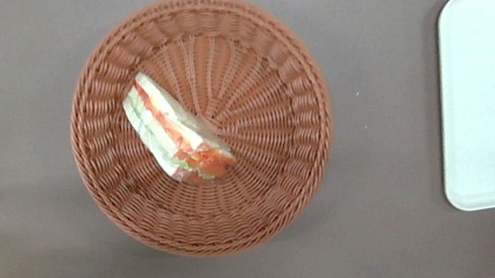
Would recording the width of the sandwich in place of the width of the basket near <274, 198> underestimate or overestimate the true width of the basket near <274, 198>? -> underestimate
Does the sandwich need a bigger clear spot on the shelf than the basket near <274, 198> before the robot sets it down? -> no
